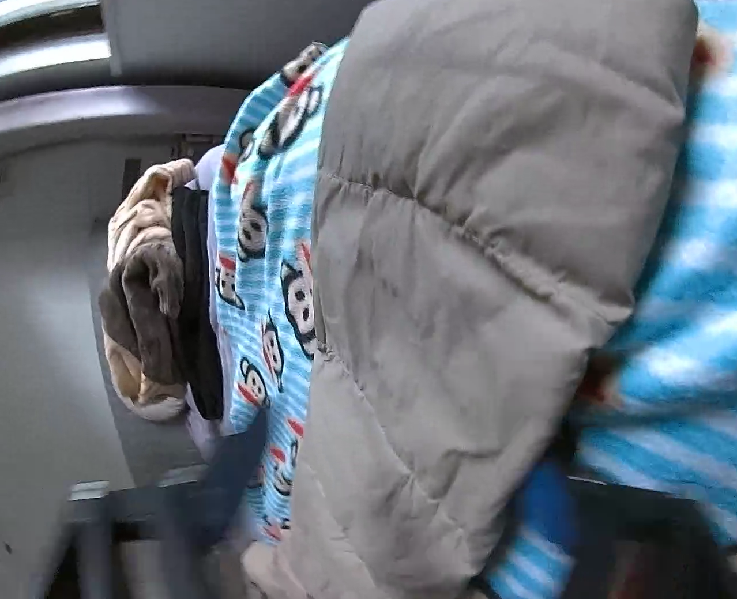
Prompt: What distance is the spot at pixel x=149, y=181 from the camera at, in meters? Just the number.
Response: 0.570

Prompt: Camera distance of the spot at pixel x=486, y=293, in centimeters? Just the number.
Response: 9.0

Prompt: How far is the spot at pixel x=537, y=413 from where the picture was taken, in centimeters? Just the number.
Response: 7.8

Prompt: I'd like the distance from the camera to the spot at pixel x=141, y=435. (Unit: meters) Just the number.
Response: 1.354

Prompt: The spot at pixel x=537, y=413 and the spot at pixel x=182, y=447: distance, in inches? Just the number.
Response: 70.4

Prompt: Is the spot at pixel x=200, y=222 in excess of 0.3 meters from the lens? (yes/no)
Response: yes

